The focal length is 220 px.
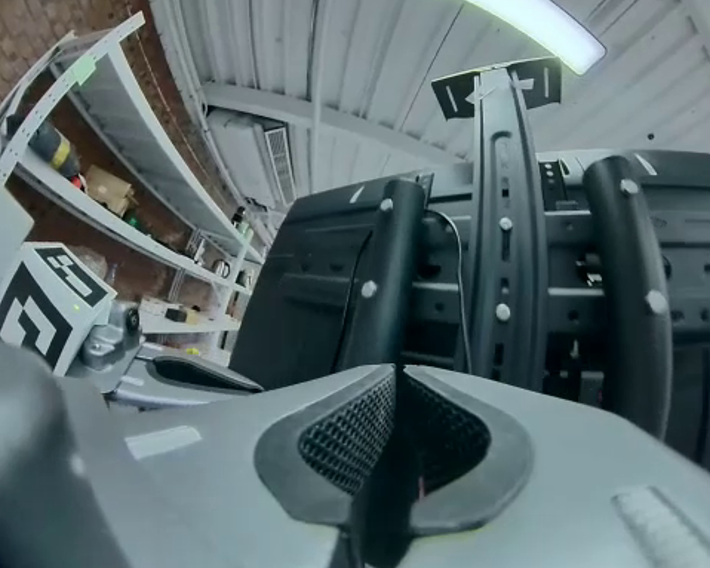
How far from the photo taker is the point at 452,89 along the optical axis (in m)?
0.32

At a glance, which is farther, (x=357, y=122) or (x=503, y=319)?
(x=357, y=122)

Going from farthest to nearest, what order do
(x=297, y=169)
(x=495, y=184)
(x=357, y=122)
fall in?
1. (x=297, y=169)
2. (x=357, y=122)
3. (x=495, y=184)

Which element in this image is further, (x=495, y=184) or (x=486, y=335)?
(x=495, y=184)

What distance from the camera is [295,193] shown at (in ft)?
8.66

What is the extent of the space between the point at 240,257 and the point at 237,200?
105.8 centimetres

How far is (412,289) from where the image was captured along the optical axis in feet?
0.74

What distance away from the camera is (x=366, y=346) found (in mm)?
185

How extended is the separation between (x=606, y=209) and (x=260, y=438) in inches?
9.50

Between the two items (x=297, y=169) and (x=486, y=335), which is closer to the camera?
(x=486, y=335)

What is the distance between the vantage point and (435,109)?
4.007ft

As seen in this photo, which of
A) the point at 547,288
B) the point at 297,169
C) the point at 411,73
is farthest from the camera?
the point at 297,169

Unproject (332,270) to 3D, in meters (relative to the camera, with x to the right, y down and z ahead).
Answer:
(-0.031, -0.018, 0.312)

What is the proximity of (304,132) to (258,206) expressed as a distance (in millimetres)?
1470

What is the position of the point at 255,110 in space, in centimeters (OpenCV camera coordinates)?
(-86.2, -133.5, 146.2)

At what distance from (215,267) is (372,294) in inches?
106.38

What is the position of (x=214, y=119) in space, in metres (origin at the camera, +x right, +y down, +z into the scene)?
(-1.279, -1.330, 1.522)

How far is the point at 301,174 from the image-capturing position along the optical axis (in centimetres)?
252.9

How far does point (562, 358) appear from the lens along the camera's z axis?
141 mm

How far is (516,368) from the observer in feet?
0.48

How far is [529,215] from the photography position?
165mm

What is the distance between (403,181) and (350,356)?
181mm

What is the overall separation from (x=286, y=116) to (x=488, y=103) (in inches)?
69.74
